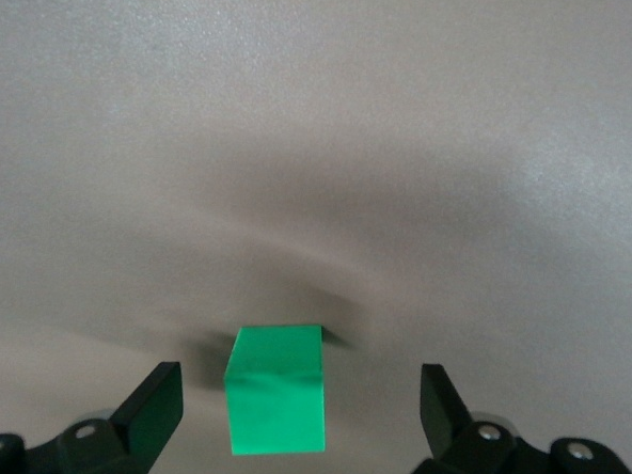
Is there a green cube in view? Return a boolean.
True
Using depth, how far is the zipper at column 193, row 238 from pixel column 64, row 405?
Not visible
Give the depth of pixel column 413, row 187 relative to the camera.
15.0 cm
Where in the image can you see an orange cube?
No orange cube in view
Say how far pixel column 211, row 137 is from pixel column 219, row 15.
4.0 cm
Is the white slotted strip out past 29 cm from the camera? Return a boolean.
White slotted strip not found
